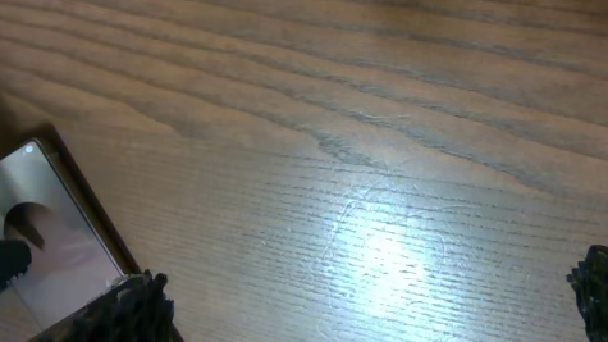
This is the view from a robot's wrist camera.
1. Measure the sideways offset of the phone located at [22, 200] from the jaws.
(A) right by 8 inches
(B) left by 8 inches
B
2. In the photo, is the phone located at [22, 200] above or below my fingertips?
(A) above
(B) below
A
